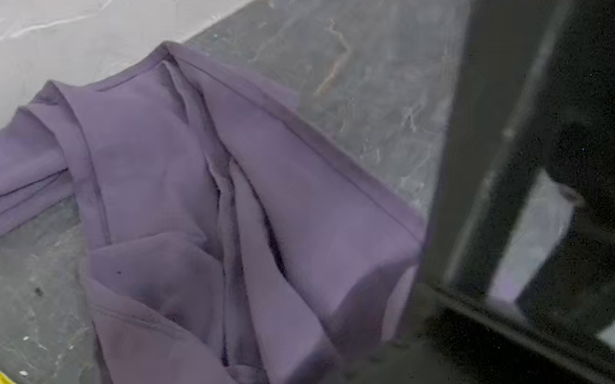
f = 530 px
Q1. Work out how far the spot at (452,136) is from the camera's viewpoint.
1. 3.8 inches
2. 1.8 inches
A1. 1

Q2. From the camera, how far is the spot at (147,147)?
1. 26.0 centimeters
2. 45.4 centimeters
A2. 2

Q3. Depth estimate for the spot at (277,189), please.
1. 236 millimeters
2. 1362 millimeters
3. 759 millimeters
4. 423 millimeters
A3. 4

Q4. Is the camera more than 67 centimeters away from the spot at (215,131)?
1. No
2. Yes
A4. 1

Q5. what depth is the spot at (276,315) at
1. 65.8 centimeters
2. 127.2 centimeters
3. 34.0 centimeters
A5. 3

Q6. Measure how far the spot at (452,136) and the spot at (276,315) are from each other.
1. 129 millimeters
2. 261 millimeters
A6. 2

